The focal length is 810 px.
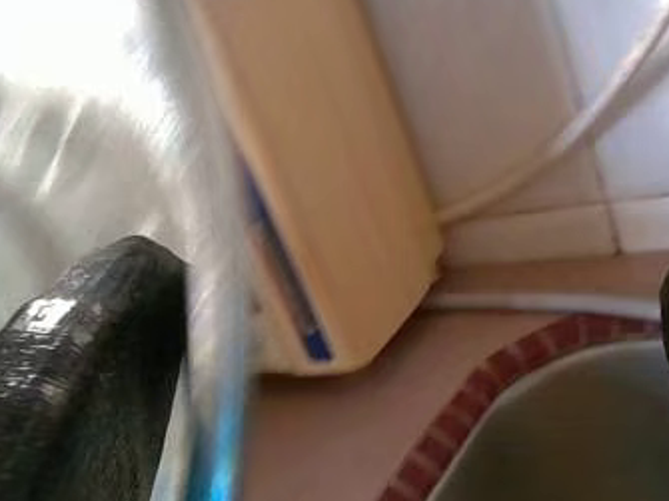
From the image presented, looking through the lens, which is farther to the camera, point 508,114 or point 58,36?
point 508,114

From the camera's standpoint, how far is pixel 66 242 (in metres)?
0.132

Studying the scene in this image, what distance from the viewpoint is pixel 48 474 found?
6.2 cm

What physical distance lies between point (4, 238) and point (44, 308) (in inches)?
2.74

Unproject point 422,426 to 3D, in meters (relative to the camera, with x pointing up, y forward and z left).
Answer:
(-0.090, 0.410, -0.045)

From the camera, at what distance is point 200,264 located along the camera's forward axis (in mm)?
93

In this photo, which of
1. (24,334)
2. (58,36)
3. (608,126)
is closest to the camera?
(24,334)

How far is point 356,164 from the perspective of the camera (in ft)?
1.505

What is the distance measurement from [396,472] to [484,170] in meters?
0.220

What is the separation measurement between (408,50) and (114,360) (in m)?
0.465

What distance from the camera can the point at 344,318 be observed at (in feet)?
1.440

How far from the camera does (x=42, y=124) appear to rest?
134 mm

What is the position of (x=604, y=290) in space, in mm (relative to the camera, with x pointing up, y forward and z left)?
(-23, 460, -156)

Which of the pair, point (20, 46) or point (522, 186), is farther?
point (522, 186)

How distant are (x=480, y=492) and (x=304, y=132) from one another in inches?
8.15

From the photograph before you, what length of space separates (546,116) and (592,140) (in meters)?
0.031

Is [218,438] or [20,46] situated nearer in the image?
[218,438]

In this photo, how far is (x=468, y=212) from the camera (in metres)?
0.538

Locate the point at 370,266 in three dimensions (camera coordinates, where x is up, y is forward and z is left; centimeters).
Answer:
(-0.9, 45.6, -2.0)

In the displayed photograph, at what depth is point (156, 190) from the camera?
0.119 meters

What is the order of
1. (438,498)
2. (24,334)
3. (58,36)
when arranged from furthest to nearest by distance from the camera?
(438,498)
(58,36)
(24,334)

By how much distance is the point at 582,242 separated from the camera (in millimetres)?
503

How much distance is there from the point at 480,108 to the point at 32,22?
0.402 meters
